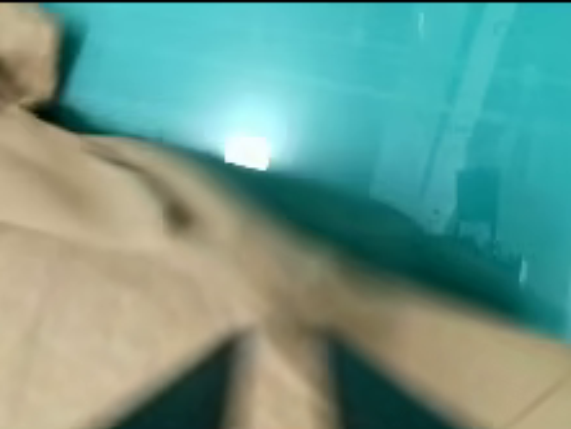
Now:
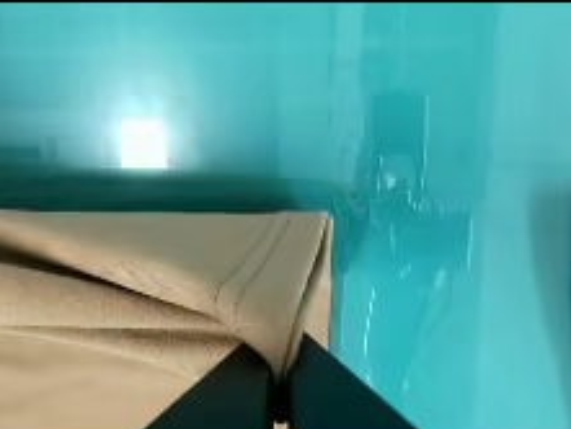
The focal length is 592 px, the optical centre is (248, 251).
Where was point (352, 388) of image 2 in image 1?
on the gripper
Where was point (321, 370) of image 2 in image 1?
on the gripper
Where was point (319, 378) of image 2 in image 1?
on the gripper
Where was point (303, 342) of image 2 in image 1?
on the gripper
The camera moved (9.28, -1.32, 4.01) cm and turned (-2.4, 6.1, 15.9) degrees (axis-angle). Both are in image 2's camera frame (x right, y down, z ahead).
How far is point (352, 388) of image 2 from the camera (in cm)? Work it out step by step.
In image 1: it moves with the camera, so can't triangulate
Depth by eye ≈ 12.4 cm
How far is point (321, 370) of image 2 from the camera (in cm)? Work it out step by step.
In image 1: it moves with the camera, so can't triangulate
Depth by eye ≈ 13.4 cm
